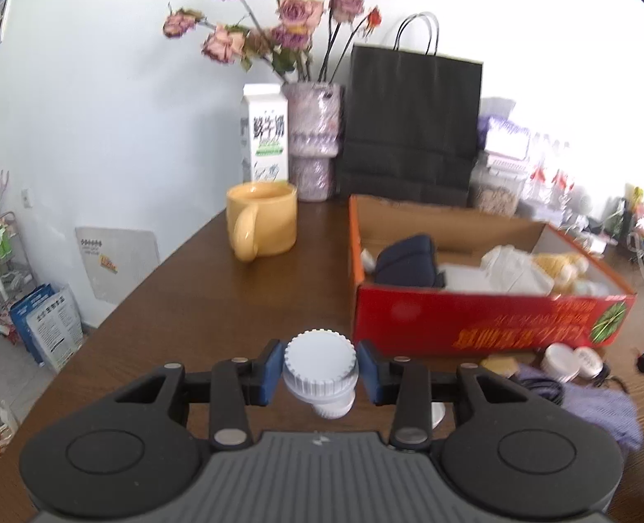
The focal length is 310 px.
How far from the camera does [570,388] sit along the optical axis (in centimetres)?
18.9

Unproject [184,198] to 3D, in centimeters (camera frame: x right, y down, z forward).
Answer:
(-37.6, -17.6, 77.9)

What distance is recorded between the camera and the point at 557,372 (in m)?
0.209

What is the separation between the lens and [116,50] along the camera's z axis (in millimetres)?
586

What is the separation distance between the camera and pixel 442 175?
55.2cm

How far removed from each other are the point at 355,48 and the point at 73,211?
107.5cm

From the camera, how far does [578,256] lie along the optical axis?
11.25 inches

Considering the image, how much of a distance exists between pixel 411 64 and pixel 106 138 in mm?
859

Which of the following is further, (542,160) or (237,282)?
(542,160)

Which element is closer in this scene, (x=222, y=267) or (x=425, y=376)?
(x=425, y=376)

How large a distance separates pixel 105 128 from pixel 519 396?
1.058 meters

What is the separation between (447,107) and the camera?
0.495 meters

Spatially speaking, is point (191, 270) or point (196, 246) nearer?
point (191, 270)

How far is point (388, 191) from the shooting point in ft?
1.926

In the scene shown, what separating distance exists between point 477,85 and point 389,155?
0.747 ft

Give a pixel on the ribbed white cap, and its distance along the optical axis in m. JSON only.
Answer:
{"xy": [320, 367], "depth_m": 0.125}

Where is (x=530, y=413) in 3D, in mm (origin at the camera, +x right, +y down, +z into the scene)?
(52, 37, 57)

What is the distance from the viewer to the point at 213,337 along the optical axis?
0.870 feet
